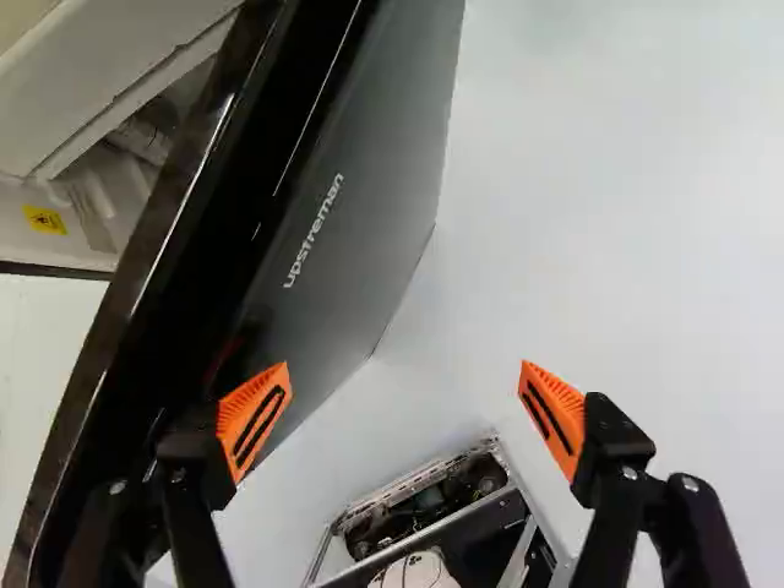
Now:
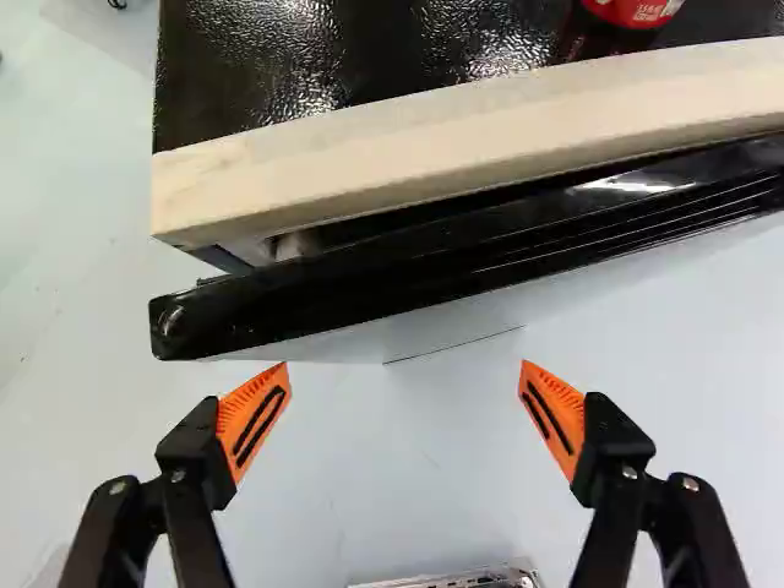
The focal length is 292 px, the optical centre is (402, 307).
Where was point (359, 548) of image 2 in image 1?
[350, 472]
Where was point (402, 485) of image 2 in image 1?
[367, 410]
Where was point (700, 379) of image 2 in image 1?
[615, 215]
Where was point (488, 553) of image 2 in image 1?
[460, 436]
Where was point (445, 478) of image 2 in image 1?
[402, 390]
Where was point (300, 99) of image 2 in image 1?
out of view
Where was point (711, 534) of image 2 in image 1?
on the gripper
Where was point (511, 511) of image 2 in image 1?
[469, 396]
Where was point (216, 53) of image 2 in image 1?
out of view
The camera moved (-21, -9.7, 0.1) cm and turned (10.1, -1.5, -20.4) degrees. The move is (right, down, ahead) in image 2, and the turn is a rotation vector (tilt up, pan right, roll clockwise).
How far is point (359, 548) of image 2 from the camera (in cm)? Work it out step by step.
Match in image 1: (350, 472)
Lens distortion: small
With the camera's turn undone = (350, 472) rotated by (-10.1, 1.5, 20.4) degrees = (282, 513)
Disparity in x = 282 − 359 = -77 px
Pixels from centre = 282 − 402 = -120 px
Depth = (focal length × move right − pixels from centre × move ahead) ÷ disparity = (292 × (-21) − (-120) × 0.1) ÷ (-77) = (-6132 − (-12)) ÷ (-77) = -6120 ÷ (-77) = 79.5 cm
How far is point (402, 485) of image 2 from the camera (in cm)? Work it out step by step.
Match in image 1: (367, 410)
Lens distortion: small
With the camera's turn undone = (367, 410) rotated by (-10.1, 1.5, 20.4) degrees = (327, 451)
Disparity in x = 327 − 402 = -75 px
Pixels from centre = 327 − 402 = -75 px
Depth = (focal length × move right − pixels from centre × move ahead) ÷ disparity = (292 × (-21) − (-75) × 0.1) ÷ (-75) = (-6132 − (-7.5)) ÷ (-75) = -6124.5 ÷ (-75) = 81.7 cm
